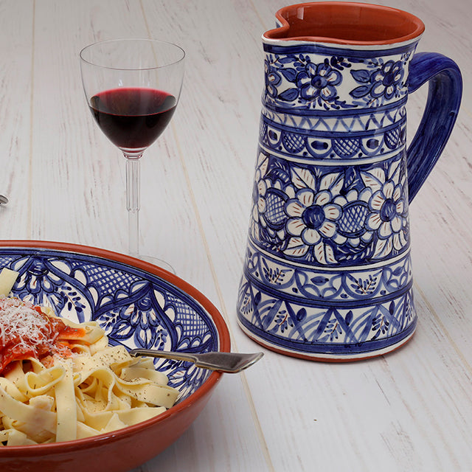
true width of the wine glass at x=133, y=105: 74 mm
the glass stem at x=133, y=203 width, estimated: 12 mm
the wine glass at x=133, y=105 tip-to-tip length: 182 mm
